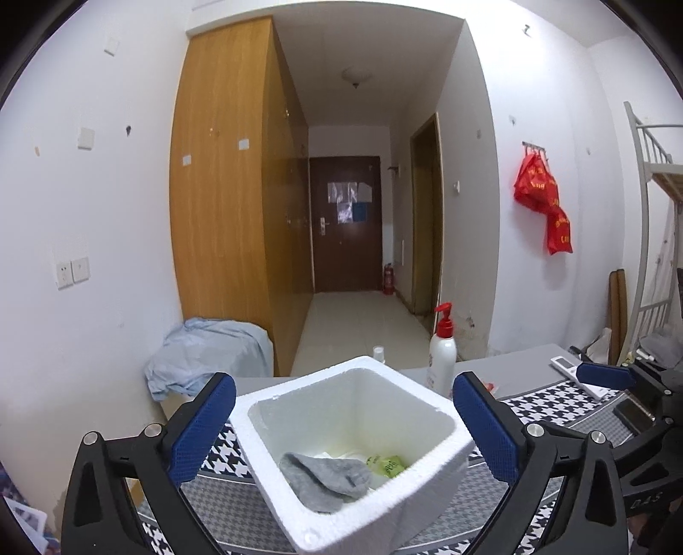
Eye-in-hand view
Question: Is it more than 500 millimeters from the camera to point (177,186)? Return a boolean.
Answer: True

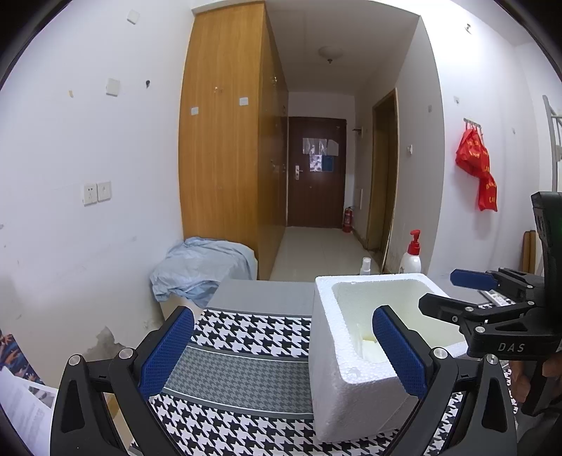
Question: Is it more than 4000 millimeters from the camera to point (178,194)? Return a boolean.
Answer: False

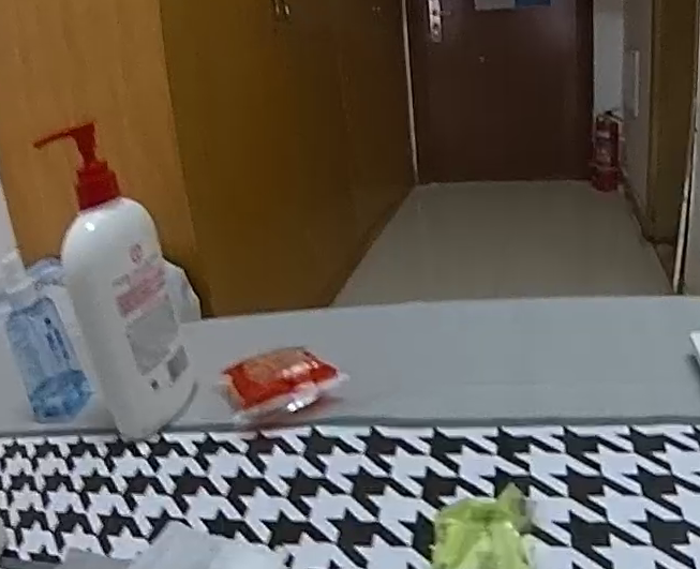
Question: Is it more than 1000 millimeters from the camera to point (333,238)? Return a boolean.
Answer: True

